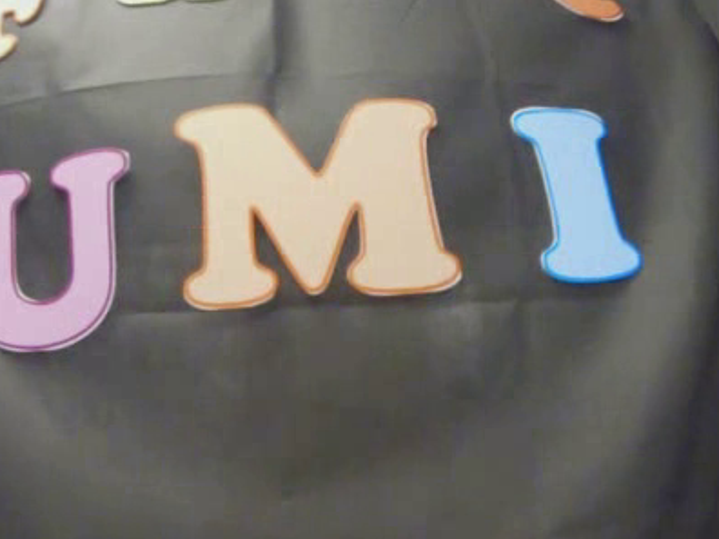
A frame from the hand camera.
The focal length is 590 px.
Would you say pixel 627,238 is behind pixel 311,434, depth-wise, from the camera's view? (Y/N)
Y.

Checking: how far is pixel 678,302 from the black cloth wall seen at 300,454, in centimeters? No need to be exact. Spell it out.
Fifty-four centimetres.

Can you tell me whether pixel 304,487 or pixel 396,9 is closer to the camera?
Pixel 304,487.

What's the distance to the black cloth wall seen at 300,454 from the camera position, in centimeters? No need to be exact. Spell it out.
Sixty-three centimetres.

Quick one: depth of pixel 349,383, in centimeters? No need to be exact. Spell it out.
Sixty-five centimetres.

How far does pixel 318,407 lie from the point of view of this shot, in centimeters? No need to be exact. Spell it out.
Sixty-four centimetres.

